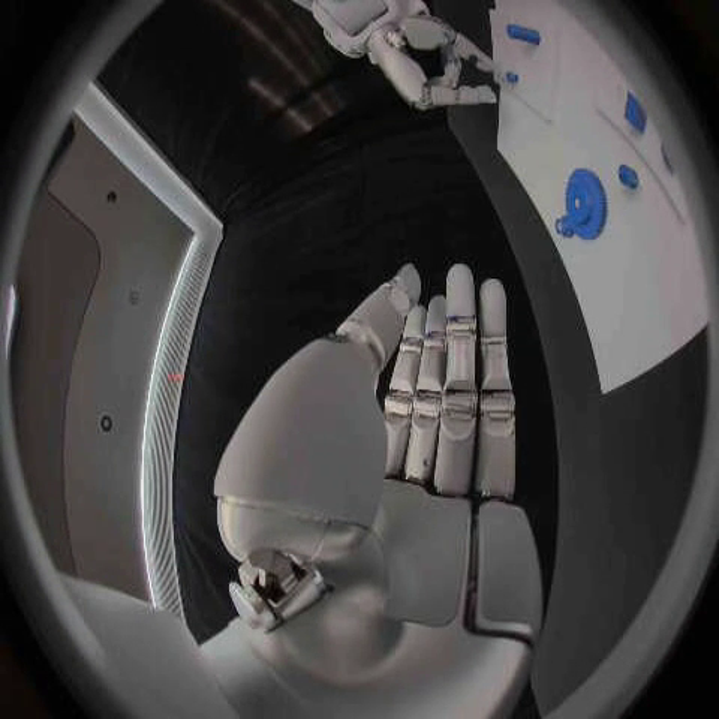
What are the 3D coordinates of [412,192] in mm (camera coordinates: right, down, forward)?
(222, -583, 744)

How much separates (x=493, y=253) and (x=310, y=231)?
0.82m

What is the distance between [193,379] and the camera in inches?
44.44

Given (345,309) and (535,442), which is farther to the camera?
(345,309)

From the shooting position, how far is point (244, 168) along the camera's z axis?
1045mm

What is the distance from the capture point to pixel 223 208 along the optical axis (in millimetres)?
1326

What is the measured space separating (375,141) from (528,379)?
117.8cm

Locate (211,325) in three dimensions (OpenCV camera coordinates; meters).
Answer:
(-1.014, -0.192, 1.151)

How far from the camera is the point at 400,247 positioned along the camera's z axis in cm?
71.3

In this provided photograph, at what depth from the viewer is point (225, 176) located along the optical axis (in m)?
1.08

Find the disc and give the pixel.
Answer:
(581, 202)

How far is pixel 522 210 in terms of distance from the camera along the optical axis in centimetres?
23.5

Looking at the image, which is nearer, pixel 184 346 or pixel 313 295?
pixel 313 295

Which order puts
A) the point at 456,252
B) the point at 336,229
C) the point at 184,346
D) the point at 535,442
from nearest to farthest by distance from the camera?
1. the point at 535,442
2. the point at 456,252
3. the point at 336,229
4. the point at 184,346

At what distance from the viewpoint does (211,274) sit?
133.1 centimetres

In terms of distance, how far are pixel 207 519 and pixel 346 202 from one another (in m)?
1.59

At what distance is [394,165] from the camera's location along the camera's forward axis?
81.1 cm

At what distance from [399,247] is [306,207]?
0.63 meters
